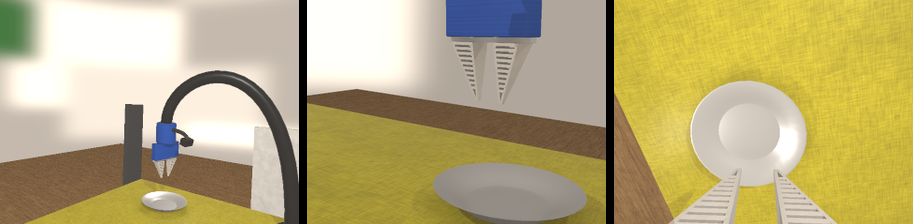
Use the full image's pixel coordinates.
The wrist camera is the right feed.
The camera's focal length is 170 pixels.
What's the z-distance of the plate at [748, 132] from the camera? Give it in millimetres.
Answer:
282
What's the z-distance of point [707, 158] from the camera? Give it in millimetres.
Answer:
283
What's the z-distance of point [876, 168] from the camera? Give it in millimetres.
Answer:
302
